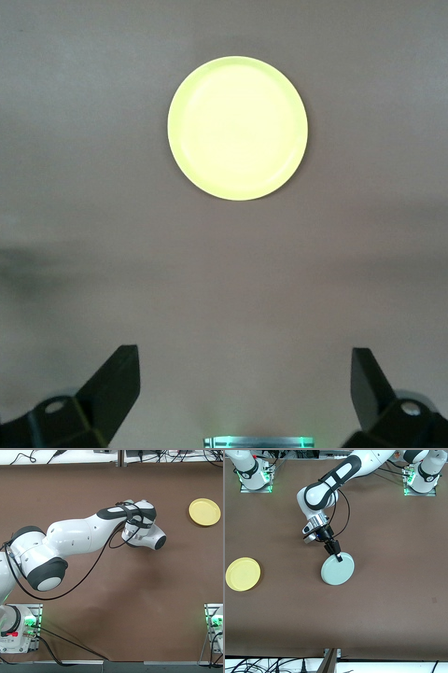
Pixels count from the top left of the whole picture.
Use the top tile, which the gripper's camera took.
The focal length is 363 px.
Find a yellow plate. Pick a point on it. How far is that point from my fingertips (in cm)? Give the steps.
Where the fingertips would meet: pixel (249, 357), depth ≈ 16.4 cm
Yellow plate: pixel (238, 127), depth ≈ 48.9 cm
Forward = object depth − fingertip depth = 48.9 − 16.4 = 32.5 cm
Right of the fingertips ≈ -3.6 cm
Down from the fingertips ≈ -19.3 cm
Total distance = √(forward² + right² + down²) = √(32.5² + (-3.6)² + (-19.3)²) = 38.0 cm
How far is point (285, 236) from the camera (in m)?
0.527
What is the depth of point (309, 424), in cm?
60.0
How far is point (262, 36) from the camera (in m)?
0.464
